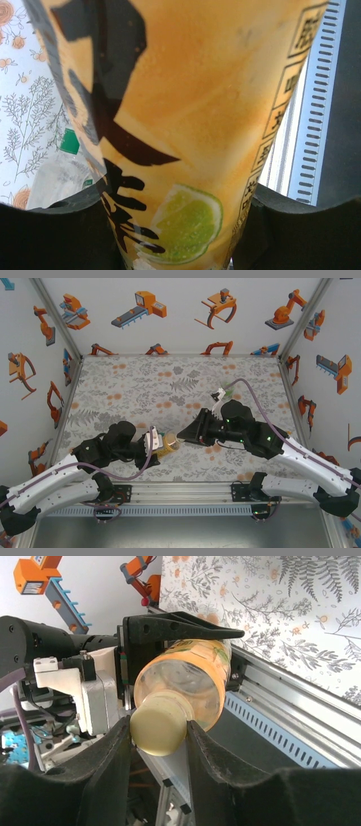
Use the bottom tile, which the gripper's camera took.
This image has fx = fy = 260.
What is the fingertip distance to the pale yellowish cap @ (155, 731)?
13 mm
